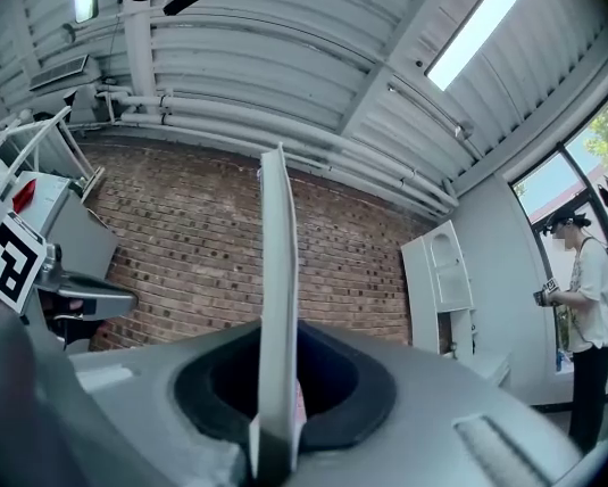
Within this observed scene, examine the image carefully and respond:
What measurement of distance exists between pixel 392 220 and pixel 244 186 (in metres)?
1.559

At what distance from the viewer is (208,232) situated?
1.034 metres

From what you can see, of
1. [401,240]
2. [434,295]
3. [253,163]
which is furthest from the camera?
[401,240]

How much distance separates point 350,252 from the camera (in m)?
1.408

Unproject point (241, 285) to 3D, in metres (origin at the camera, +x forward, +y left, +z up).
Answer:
(0.998, 0.380, -0.258)

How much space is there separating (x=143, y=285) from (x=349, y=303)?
137.0 cm

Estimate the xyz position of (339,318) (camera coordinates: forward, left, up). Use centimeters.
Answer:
(115.7, -25.1, -52.1)

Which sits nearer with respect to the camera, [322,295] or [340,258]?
[322,295]

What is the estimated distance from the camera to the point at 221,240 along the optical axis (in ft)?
3.439

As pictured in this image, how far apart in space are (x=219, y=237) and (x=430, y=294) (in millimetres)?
1620

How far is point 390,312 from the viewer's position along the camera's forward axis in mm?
1339

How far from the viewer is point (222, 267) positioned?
99.0cm

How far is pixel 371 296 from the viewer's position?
1.324 metres

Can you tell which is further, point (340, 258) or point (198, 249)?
point (340, 258)

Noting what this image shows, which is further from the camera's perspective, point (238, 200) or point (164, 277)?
point (238, 200)

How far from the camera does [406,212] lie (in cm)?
199.2

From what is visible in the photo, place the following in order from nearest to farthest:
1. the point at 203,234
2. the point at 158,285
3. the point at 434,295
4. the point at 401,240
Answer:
the point at 158,285, the point at 203,234, the point at 434,295, the point at 401,240

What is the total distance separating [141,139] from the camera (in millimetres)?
1053

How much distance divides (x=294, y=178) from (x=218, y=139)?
0.738 meters

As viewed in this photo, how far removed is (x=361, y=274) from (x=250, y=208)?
3.334ft

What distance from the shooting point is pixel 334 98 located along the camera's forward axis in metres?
1.228

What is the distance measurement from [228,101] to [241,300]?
1.665 m

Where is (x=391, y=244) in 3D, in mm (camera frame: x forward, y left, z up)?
(1647, -877, -10)
